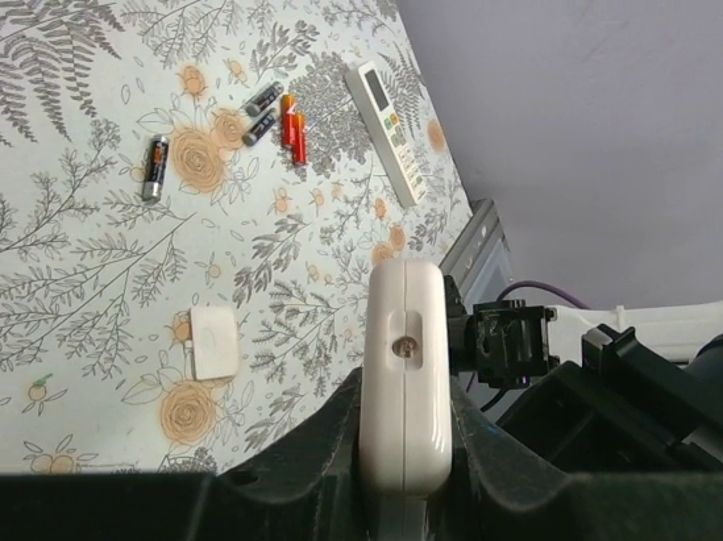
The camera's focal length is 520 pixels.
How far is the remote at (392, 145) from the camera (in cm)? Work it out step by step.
True size ≈ 14.7 cm
Edges: (357, 67), (418, 202)
Size in pixels = √((418 − 357)² + (202 − 67)²) = 148 px
Distance = focal length × true size ÷ size in pixels = 520 × 14.7 ÷ 148 = 51.6 cm
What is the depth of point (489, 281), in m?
0.749
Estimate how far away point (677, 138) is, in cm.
61.6
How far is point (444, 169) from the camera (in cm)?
66.4
